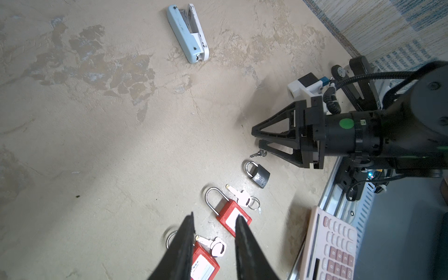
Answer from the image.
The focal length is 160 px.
Q: Is the separation between the black padlock at (260, 175) and the tool tip below 10 cm?
A: no
Q: Check whether the small dark key at (258, 153) sits less than 10 cm away from the jaw tips.
A: no
